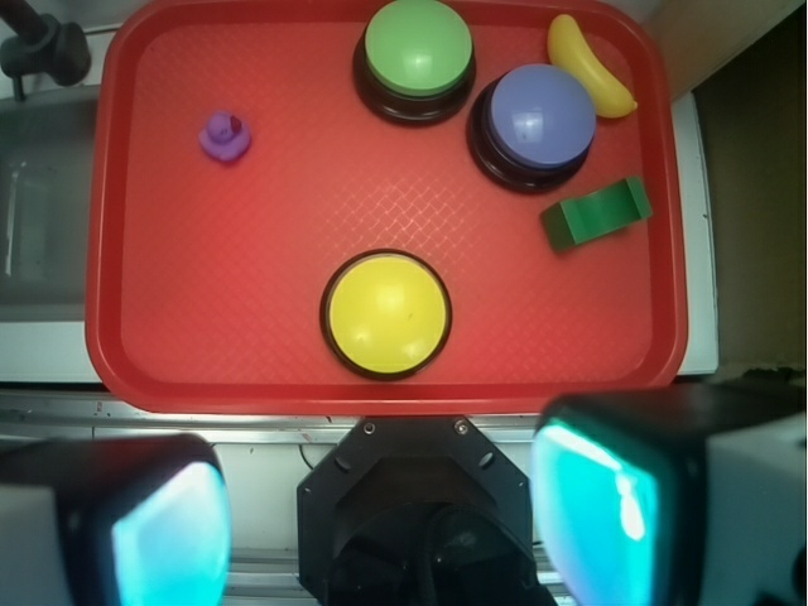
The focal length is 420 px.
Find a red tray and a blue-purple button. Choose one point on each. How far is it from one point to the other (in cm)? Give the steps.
Red tray: at (380, 395), depth: about 27.0 cm
Blue-purple button: at (539, 114), depth: about 25.7 cm
Offset in the image plane: about 20.5 cm
Depth offset = 27.0 - 25.7 = 1.3 cm
Total distance = sqrt(offset in the image plane^2 + depth offset^2) = sqrt(20.5^2 + 1.3^2) = 20.5 cm
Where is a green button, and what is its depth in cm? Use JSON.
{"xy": [419, 48], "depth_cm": 26.0}
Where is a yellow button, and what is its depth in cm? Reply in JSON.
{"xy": [385, 314], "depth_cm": 24.6}
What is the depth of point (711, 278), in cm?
29.7
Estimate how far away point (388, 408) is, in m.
0.265
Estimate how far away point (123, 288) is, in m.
0.277
